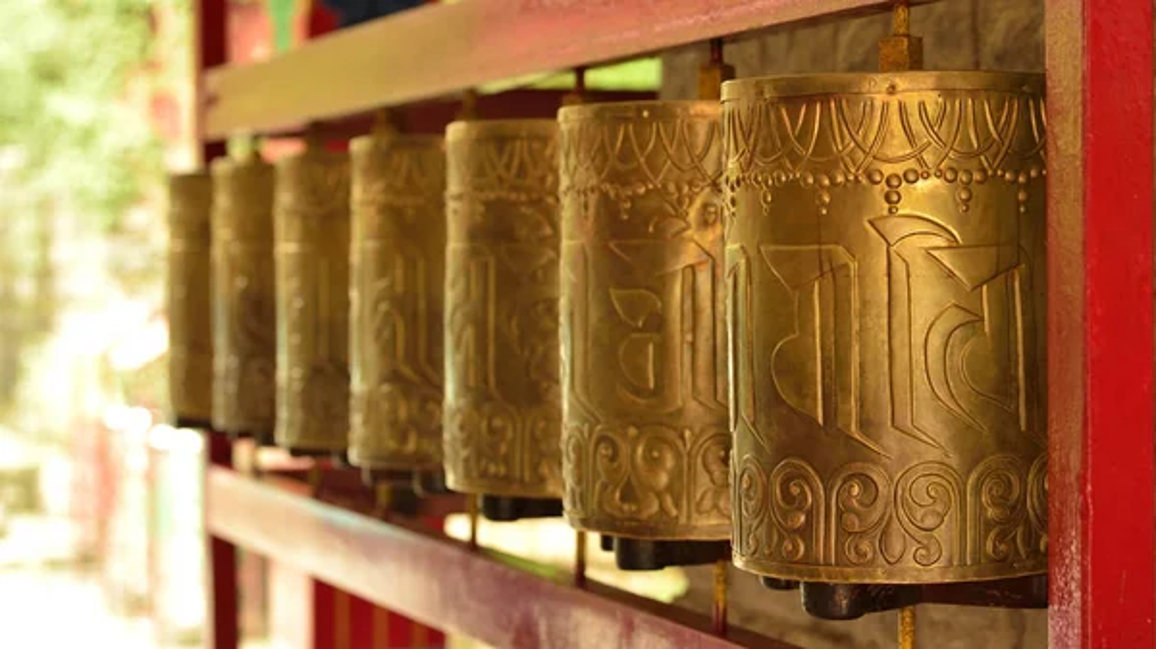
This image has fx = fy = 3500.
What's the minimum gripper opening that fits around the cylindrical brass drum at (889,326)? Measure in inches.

About 9.6 inches.

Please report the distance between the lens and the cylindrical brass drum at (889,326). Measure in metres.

About 2.720 metres.

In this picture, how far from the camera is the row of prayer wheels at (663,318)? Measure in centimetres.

About 304.7 centimetres.

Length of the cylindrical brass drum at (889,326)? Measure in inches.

About 15.5 inches.

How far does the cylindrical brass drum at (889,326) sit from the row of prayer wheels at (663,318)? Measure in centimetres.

About 36.7 centimetres.

